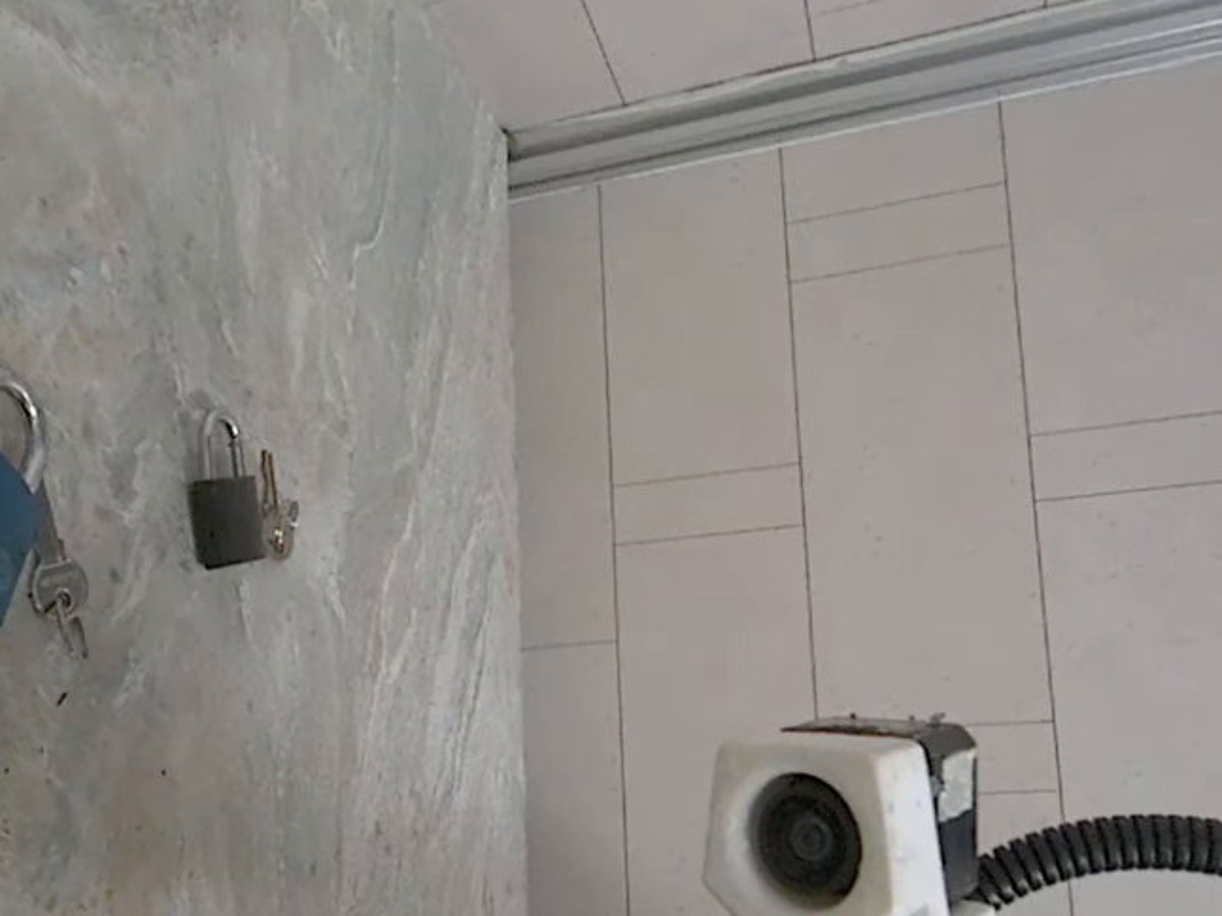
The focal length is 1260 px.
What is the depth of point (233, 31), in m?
0.48
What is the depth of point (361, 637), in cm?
55.1
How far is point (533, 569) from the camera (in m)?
0.85
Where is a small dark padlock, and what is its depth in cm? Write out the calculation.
Location: (240, 522)
Edges: (221, 409), (249, 562)
Size in the image = √((249 − 221)² + (562 − 409)²) = 156 px
Actual size ≈ 5.5 cm
Depth = focal length × actual size / size in the image = 1260 × 5.5 / 156 = 44.4 cm
